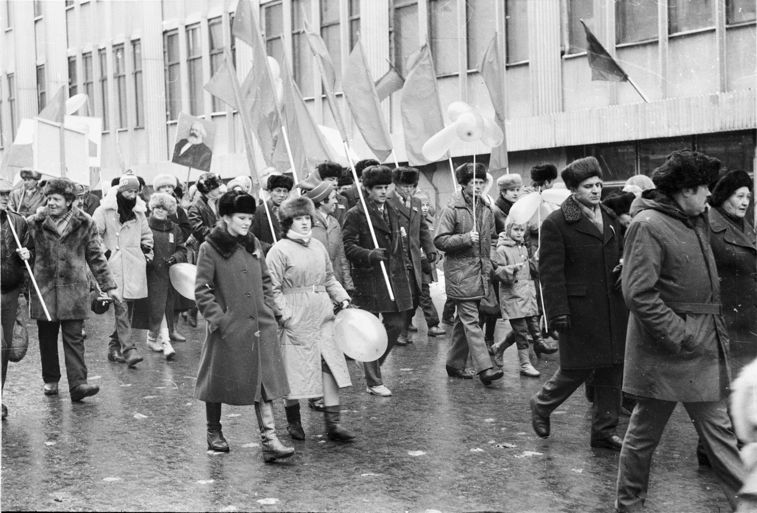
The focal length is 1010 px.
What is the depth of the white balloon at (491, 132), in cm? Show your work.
Edge pixels: (489, 117), (490, 147)
True size ≈ 30.5 cm
Size in the image = √((490 − 489)² + (147 − 117)²) = 30 px
Distance from the camera = focal length × true size ÷ size in the image = 1010 × 30.5 ÷ 30 = 1026.8 cm
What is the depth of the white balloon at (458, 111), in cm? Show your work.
Edge pixels: (449, 117), (468, 104)
True size ≈ 24.6 cm
Size in the image = √((468 − 449)² + (117 − 104)²) = 23 px
Distance from the camera = focal length × true size ÷ size in the image = 1010 × 24.6 ÷ 23 = 1080.3 cm
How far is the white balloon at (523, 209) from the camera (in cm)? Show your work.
Edge pixels: (538, 192), (513, 221)
True size ≈ 34.3 cm
Size in the image = √((538 − 513)² + (221 − 192)²) = 38 px
Distance from the camera = focal length × true size ÷ size in the image = 1010 × 34.3 ÷ 38 = 911.7 cm
